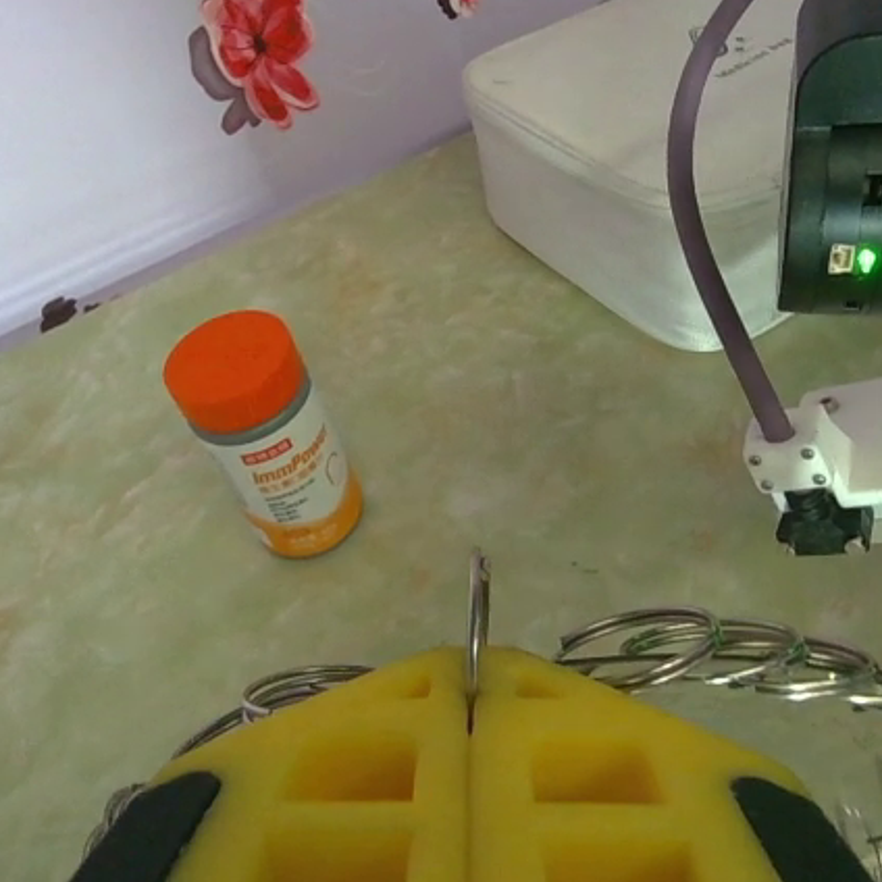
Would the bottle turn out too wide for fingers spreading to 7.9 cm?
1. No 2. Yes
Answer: 1. No
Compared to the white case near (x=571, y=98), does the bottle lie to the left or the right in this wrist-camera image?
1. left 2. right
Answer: 1. left
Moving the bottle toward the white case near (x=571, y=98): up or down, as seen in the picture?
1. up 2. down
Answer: 1. up
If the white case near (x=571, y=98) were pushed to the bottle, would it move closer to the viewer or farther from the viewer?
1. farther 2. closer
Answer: 2. closer
